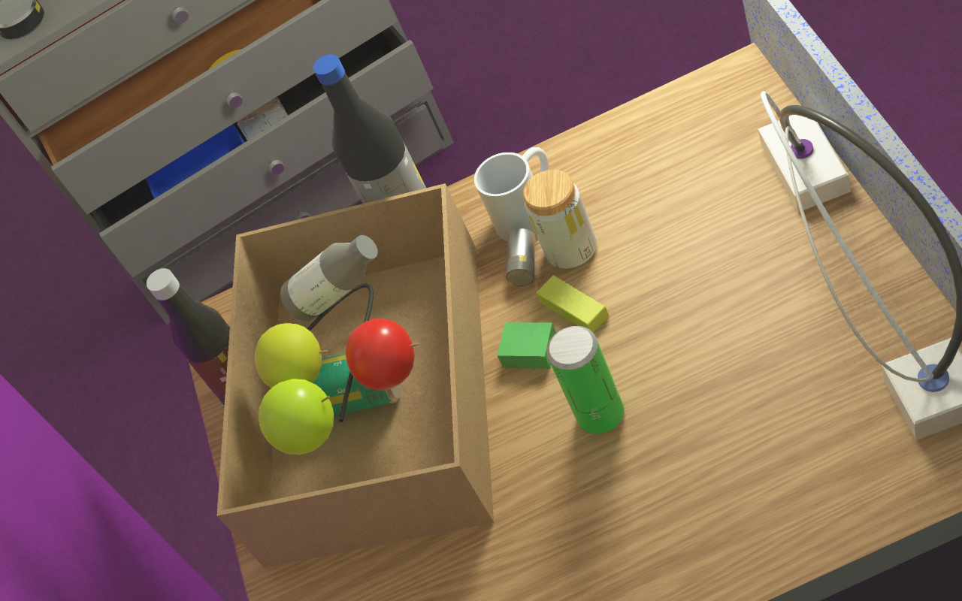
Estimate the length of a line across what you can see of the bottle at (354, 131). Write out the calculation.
Actual span: about 7.0 cm
Endpoints: (332, 143), (388, 115)
Span in the image = sqrt((388 - 332)^2 + (143 - 115)^2) = 63 px
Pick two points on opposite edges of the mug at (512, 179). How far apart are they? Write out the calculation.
Actual span: about 9.1 cm
Endpoints: (508, 152), (521, 228)
Span in the image = sqrt((521 - 508)^2 + (228 - 152)^2) = 77 px
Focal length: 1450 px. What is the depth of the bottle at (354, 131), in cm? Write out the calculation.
Depth = focal length * actual span / span in the image = 1450 * 7.0 / 63 = 161.1 cm
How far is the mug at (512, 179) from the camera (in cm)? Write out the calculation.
Depth = focal length * actual span / span in the image = 1450 * 9.1 / 77 = 171.4 cm
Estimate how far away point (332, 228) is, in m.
1.710
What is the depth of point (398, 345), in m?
1.540
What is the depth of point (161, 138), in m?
2.538
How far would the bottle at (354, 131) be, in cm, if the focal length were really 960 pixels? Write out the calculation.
Depth = focal length * actual span / span in the image = 960 * 7.0 / 63 = 106.7 cm
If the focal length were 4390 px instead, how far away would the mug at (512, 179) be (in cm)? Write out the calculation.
Depth = focal length * actual span / span in the image = 4390 * 9.1 / 77 = 518.8 cm
